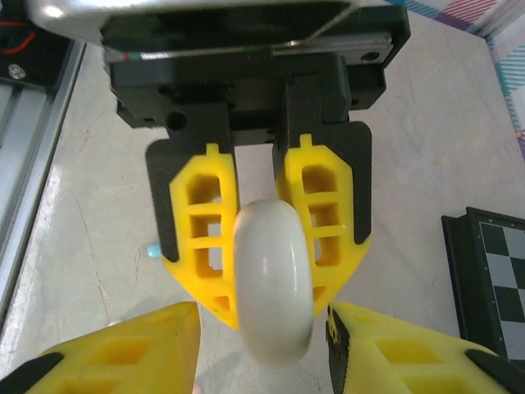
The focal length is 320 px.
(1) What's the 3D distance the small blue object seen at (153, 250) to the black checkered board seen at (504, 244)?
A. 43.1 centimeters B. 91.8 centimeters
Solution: A.
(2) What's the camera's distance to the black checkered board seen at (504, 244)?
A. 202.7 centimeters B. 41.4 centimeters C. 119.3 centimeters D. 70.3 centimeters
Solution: B.
